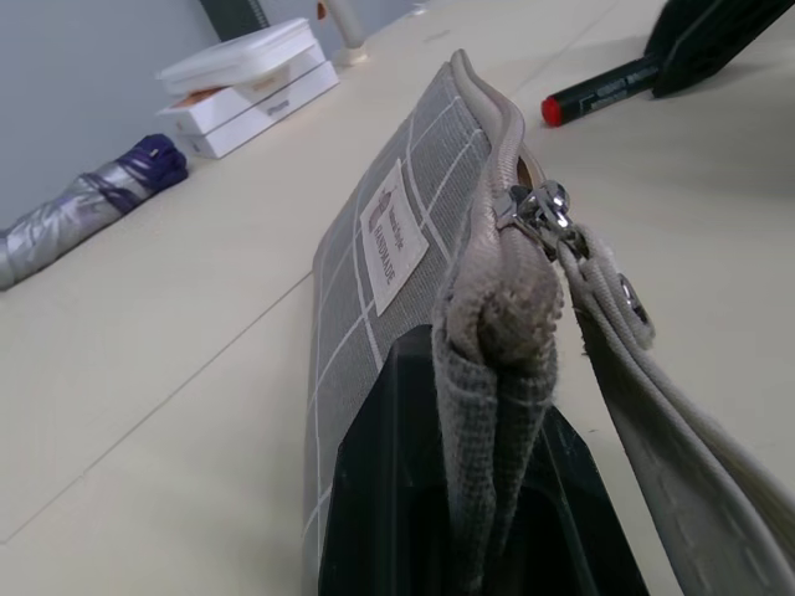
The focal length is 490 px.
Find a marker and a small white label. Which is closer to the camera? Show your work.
Marker: at (625, 81), depth ≈ 29.0 cm
Small white label: at (395, 245), depth ≈ 14.7 cm
Comparison: 14.7 < 29.0
Answer: small white label
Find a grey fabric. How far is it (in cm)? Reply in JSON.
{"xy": [722, 514], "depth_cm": 6.3}
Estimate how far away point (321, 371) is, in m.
0.169
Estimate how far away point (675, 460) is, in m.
0.068
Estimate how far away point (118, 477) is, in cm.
20.4
